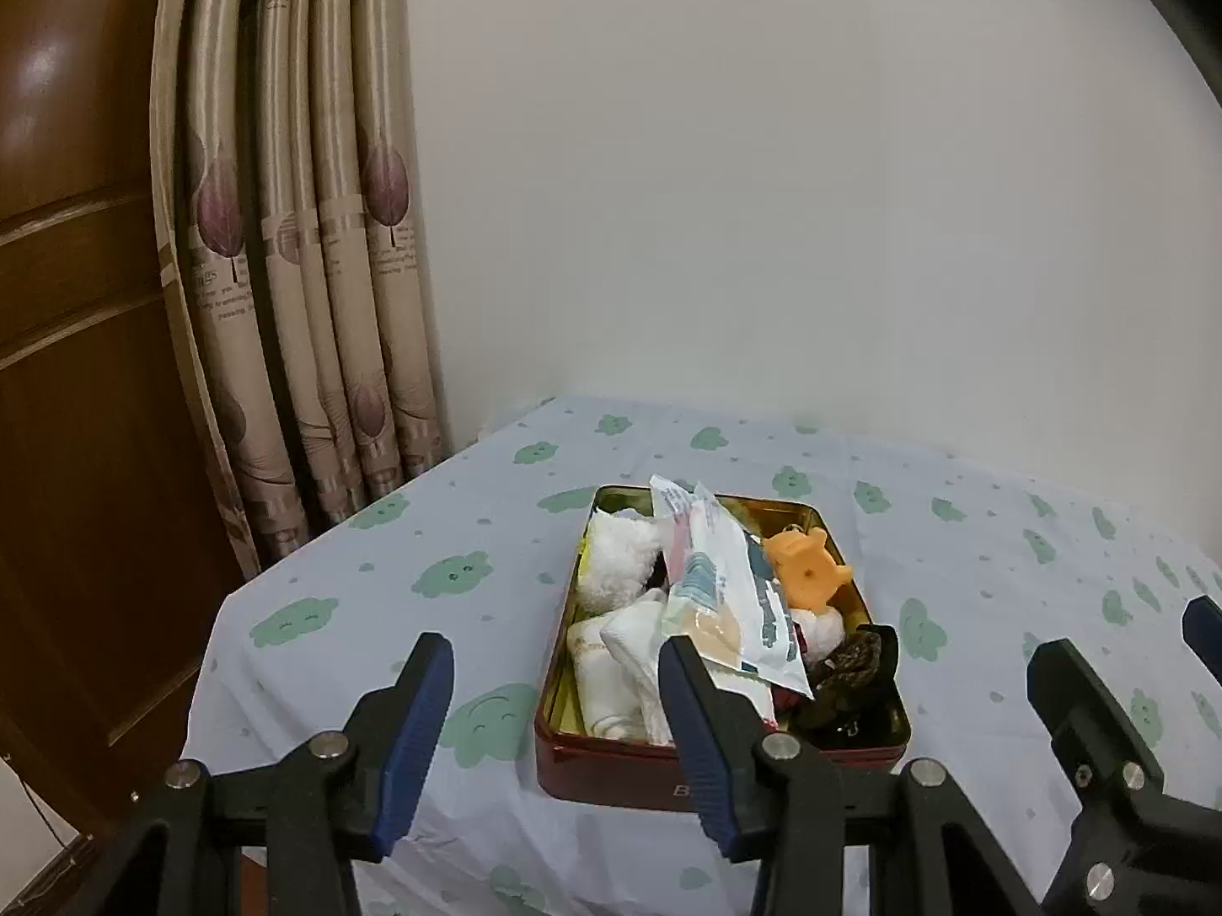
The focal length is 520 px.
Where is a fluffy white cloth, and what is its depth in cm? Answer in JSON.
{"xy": [619, 565], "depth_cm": 29.3}
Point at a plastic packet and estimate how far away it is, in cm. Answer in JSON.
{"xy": [724, 591], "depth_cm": 24.0}
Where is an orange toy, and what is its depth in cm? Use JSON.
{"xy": [808, 570], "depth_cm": 28.9}
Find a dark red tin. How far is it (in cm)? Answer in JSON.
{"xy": [614, 793], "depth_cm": 20.9}
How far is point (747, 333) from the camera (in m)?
0.621
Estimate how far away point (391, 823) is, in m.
0.066
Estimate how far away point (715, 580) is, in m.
0.243
